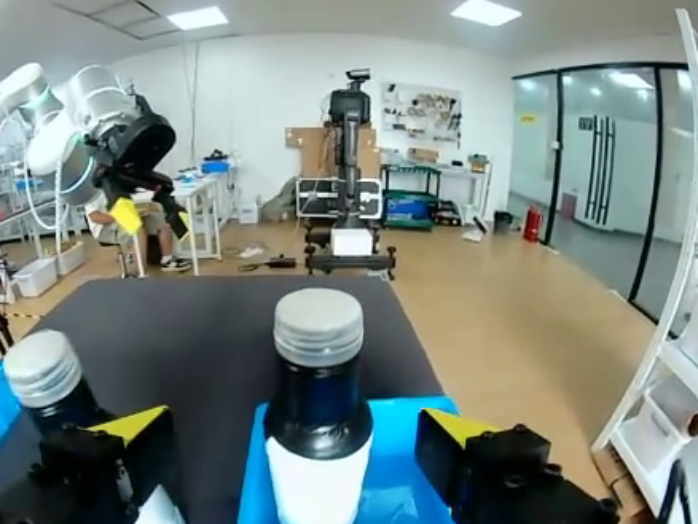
**Question:** In the real world, how wide is the cap @ (319, 320)?
**Answer:** 1.5 inches

**Question:** What is the true 3D distance from the bottle @ (319, 413) to the cap @ (319, 320)?
**Answer:** 1.8 inches

**Question:** Estimate the distance from the camera to the bottle @ (319, 413).
**Answer:** 6.0 inches

